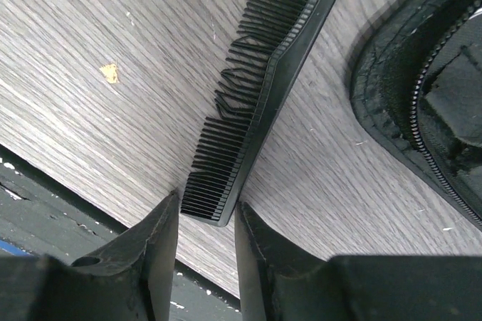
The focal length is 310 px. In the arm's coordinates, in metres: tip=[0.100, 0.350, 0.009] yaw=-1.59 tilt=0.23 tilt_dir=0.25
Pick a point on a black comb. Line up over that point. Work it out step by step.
Black comb: pixel (282, 23)
Where the gripper would land: (207, 206)
Error right in the picture ≈ 0.024 m
Error up in the picture ≈ 0.082 m
Picture right, in the arm's axes = (cos(yaw), sin(yaw)) = (cos(-1.59), sin(-1.59)) = (-0.019, -1.000)
Picture up, in the arm's axes = (-sin(yaw), cos(yaw)) = (1.000, -0.019)
Move = error right · picture right + error up · picture up = 0.024 · (-0.019, -1.000) + 0.082 · (1.000, -0.019) = (0.082, -0.026) m
Target = tip + move = (0.100, 0.350) + (0.082, -0.026) = (0.182, 0.324) m
Length of the move = √(0.082² + (-0.026)²) = 0.086 m
Lined up already (within 0.02 m)? 0.086 ≥ 0.02, so no
